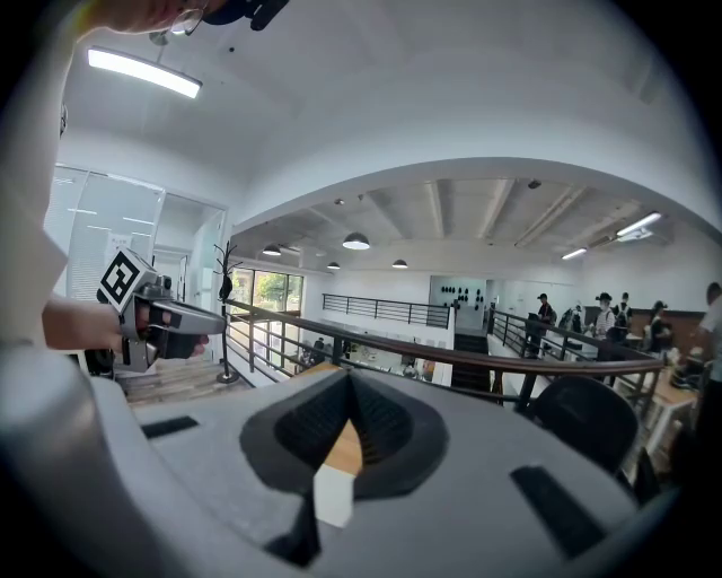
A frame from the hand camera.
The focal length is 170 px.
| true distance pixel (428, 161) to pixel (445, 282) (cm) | 577 |
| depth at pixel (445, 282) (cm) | 591 |
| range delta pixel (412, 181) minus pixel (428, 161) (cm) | 23 |
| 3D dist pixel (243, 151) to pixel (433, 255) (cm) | 620 |
